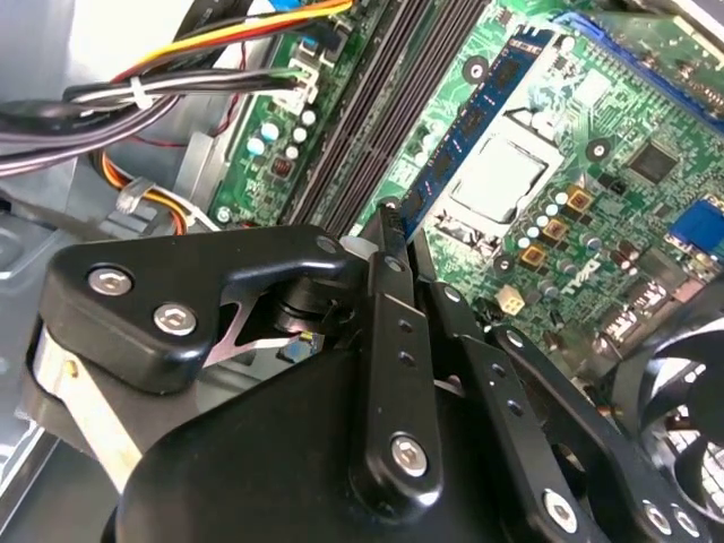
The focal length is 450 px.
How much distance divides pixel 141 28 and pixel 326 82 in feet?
0.281

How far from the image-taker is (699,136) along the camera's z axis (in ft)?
0.710

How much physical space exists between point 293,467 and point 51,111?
0.141 m

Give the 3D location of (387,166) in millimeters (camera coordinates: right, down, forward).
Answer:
(13, -48, 215)

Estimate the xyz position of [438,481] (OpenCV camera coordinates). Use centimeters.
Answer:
(1.1, 3.1, 6.4)

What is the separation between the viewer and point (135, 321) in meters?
0.069

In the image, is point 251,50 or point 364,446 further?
point 251,50

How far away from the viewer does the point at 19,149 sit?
139 mm

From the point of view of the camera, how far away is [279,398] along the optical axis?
74mm

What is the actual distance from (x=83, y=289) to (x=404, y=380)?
2.17 inches

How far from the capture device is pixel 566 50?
0.601ft

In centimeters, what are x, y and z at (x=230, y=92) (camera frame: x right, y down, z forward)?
(-4.5, -6.1, 15.5)

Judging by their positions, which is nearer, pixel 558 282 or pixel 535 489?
pixel 535 489

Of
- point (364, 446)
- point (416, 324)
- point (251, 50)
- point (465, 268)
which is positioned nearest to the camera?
point (364, 446)

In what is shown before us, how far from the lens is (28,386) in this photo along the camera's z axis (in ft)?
0.265

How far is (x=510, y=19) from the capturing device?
18.7cm

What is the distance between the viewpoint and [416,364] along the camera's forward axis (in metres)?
0.086

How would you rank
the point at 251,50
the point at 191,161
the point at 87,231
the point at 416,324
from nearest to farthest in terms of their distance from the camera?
the point at 416,324 < the point at 87,231 < the point at 251,50 < the point at 191,161

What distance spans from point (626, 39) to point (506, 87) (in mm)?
70

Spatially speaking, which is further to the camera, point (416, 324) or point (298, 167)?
point (298, 167)

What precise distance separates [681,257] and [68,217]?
11.82 inches

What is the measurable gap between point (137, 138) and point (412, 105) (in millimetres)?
135

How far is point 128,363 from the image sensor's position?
6.9cm
